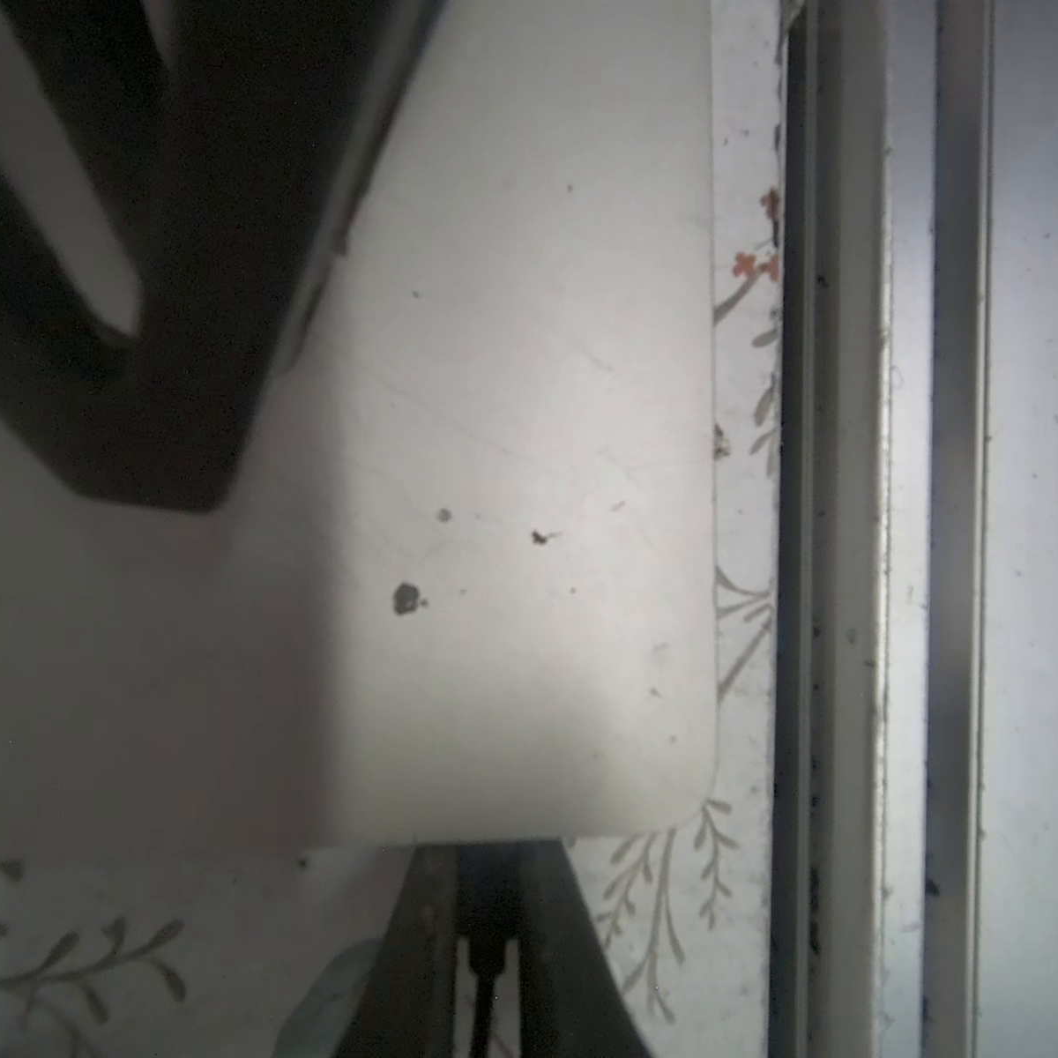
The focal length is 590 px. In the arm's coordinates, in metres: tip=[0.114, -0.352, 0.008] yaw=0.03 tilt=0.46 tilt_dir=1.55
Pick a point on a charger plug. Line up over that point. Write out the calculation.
Charger plug: at (488, 902)
Spot straight below the gripper: (506, 837)
Error right in the image ≈ -0.003 m
Error up in the image ≈ 0.007 m, ignoring height (the point only appears below the landing spot because of the viewpoint)
Image right, in the arm's axes = (cos(yaw), sin(yaw)) = (cos(0.03), sin(0.03)) = (1.000, 0.030)
Image up, in the arm's axes = (-sin(yaw), cos(yaw)) = (-0.030, 1.000)
Move = error right · image right + error up · image up = -0.003 · (1.000, 0.030) + 0.007 · (-0.030, 1.000) = (-0.003, 0.007) m
New position = tip + move = (0.114, -0.352) + (-0.003, 0.007) = (0.111, -0.345) m
Distance to move = √((-0.003)² + 0.007²) = 0.008 m
Lined up already (within 0.02 m)? 0.008 < 0.02, so yes
